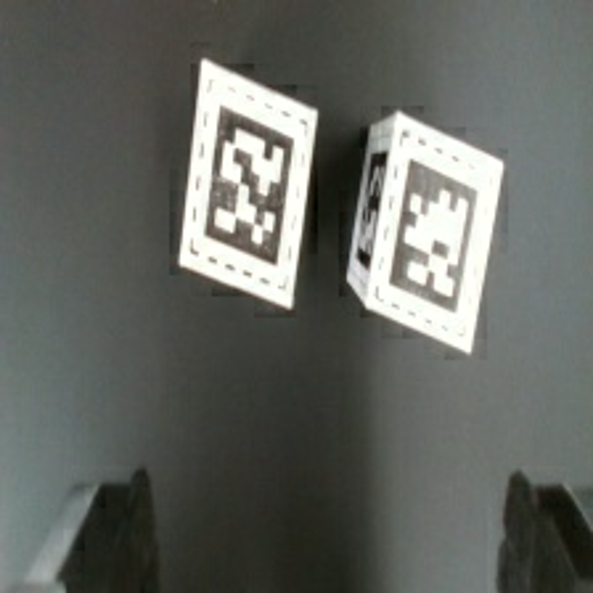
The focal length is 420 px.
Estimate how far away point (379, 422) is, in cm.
15.1
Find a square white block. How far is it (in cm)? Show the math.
Location: (252, 144)
Edge pixels: (189, 176), (305, 191)
Size in the image = √((305 - 189)² + (191 - 176)²) = 117 px
True size ≈ 3.0 cm
Depth = focal length × true size / size in the image = 420 × 3.0 / 117 = 10.8 cm
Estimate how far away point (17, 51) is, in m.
0.132
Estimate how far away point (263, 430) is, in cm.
14.8
